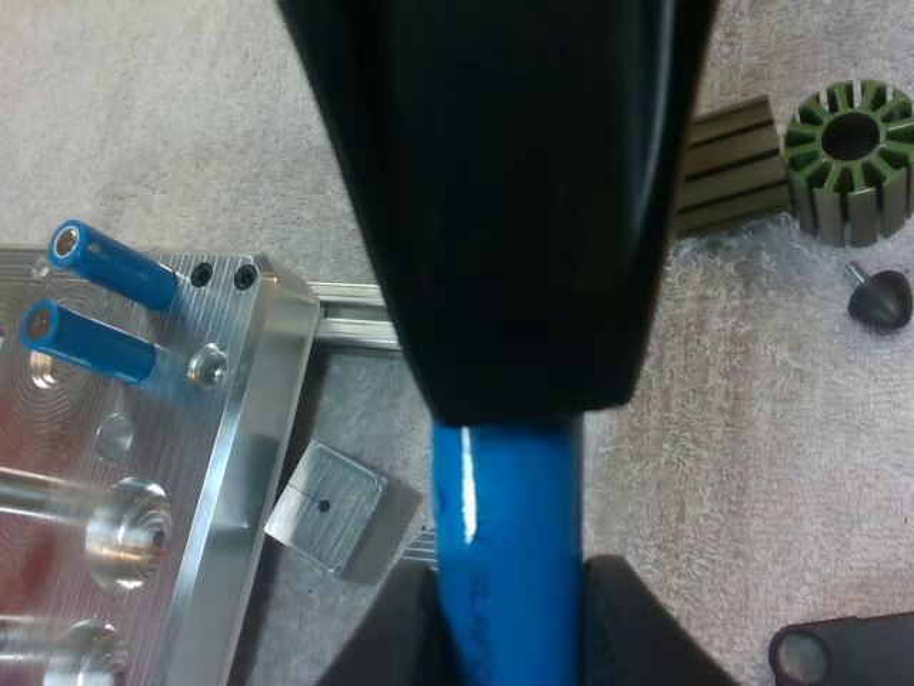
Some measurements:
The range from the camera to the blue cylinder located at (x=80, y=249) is 30.7 cm.
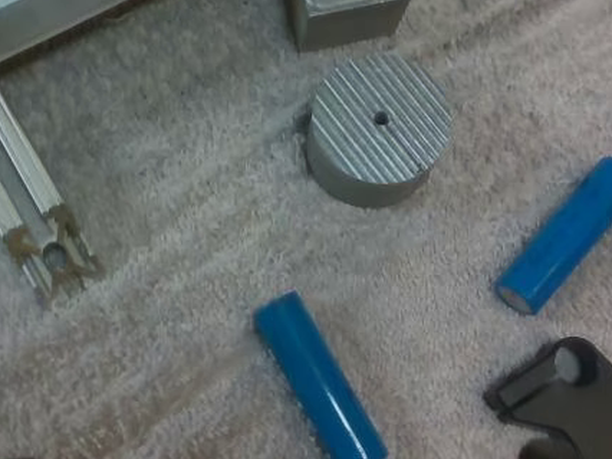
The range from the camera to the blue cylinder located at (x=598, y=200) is 31.7 cm.
